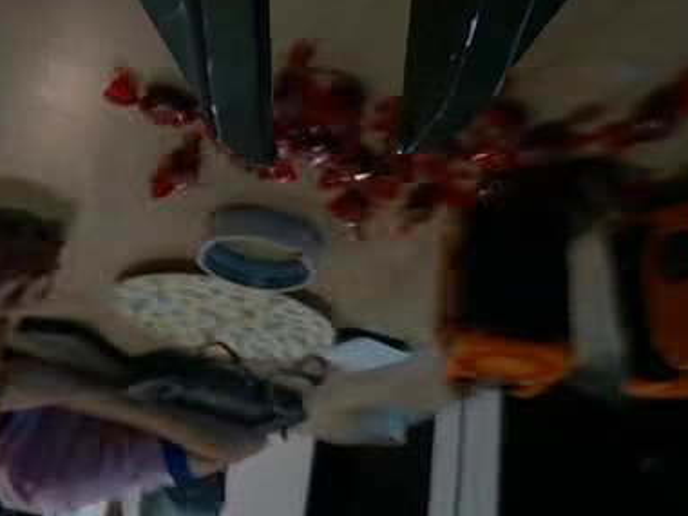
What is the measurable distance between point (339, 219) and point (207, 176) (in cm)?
8.5

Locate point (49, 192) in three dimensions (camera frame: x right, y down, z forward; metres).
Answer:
(-0.189, -0.042, 0.446)

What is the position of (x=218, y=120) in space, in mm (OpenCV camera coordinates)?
(-15, -17, 86)

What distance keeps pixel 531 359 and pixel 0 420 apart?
0.80m

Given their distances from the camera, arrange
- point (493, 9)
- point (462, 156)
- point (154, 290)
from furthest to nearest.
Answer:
point (154, 290) → point (462, 156) → point (493, 9)

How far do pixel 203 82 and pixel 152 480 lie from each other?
0.95 m

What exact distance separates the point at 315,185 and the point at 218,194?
6.5 cm

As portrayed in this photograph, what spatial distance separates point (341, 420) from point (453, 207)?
1.888 ft

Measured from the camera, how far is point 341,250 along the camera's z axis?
47.8 centimetres

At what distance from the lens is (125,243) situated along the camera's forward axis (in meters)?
0.51

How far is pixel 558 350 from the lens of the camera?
35.4cm

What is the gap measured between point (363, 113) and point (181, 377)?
1.670 feet

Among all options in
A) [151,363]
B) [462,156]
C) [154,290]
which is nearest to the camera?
[462,156]

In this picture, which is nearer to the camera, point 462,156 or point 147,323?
point 462,156

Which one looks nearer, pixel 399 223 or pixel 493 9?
pixel 493 9

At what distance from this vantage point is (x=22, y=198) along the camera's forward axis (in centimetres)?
45.8

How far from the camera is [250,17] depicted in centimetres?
7.1

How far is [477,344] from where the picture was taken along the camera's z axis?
0.35 metres

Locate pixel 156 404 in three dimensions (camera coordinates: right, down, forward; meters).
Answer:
(-0.230, 0.179, 0.870)

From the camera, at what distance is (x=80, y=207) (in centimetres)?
46.1

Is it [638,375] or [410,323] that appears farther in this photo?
[410,323]

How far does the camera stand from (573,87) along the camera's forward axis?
30.7 cm

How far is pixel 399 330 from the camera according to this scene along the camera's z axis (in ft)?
2.02
